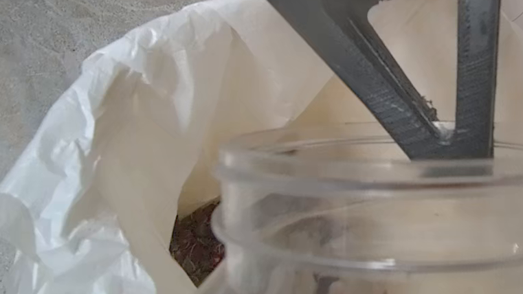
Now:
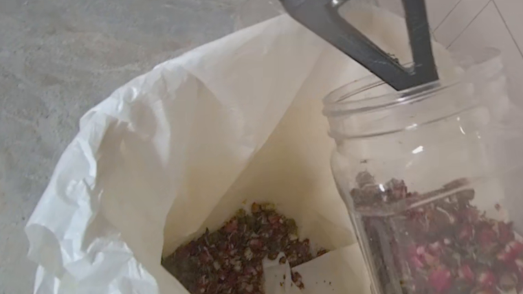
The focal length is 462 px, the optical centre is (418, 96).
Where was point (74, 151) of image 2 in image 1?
[68, 102]
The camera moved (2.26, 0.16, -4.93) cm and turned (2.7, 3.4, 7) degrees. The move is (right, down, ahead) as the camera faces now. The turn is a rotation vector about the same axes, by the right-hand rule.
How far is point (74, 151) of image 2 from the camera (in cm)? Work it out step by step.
Match in image 1: (68, 102)
Lens distortion: small
With the camera's turn undone = (68, 102) rotated by (-2.7, -3.4, -7) degrees = (26, 171)
Parallax in x = 26 - 74 = -48 px
Pixels from centre = 26 - 418 = -392 px
Depth = (focal length * move right - pixels from centre * move ahead) / parallax = (462 * 2.26 - (-392) * (-4.93)) / (-48) = (1044.12 - 1932.56) / (-48) = -888.44 / (-48) = 18.5 cm
